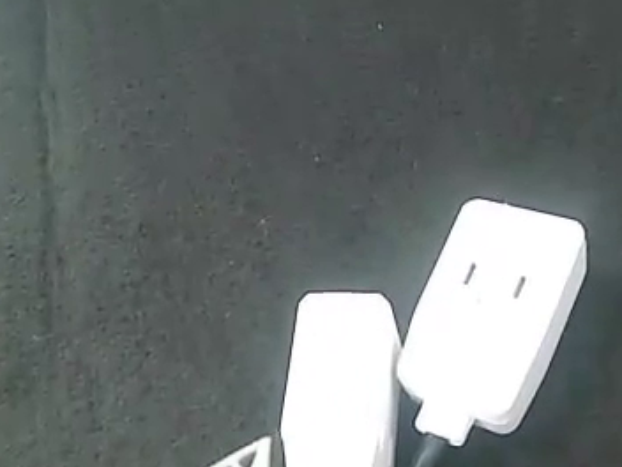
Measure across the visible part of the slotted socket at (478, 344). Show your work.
Real size: about 5.8 cm
Opposite edges: (441, 437), (533, 211)
Size in the image = sqrt((533 - 441)^2 + (437 - 211)^2) = 244 px
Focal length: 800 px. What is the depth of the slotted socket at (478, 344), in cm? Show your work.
Depth = focal length * real size / size in the image = 800 * 5.8 / 244 = 19.0 cm
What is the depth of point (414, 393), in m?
0.186
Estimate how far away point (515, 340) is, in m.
0.179
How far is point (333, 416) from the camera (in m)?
0.176
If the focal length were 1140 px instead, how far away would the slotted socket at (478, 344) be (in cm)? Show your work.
Depth = focal length * real size / size in the image = 1140 * 5.8 / 244 = 27.1 cm
